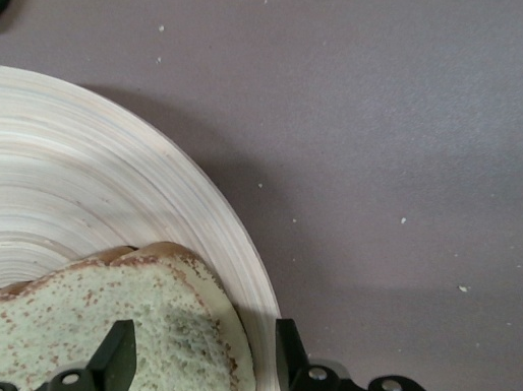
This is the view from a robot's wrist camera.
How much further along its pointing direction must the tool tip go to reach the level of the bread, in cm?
1.5 centimetres.
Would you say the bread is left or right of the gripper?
Left.
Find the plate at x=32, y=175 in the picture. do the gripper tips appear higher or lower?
Lower.
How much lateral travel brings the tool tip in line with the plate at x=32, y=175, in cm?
Left 9.0 centimetres.
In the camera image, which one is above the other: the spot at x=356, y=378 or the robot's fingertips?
The robot's fingertips.
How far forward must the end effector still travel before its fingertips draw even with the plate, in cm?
4.4 centimetres.
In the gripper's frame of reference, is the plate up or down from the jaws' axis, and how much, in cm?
Up 6.5 centimetres.
